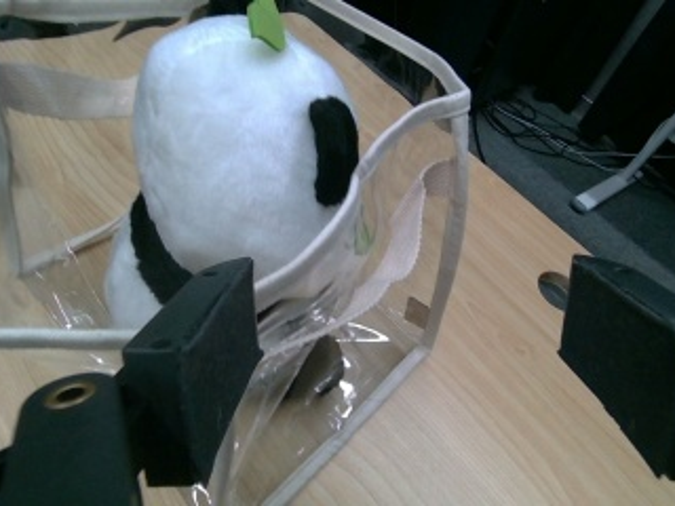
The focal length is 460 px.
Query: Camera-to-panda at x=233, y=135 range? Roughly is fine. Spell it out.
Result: seven inches
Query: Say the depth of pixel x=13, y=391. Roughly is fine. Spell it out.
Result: twelve inches
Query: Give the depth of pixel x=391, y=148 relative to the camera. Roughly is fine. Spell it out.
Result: eight inches
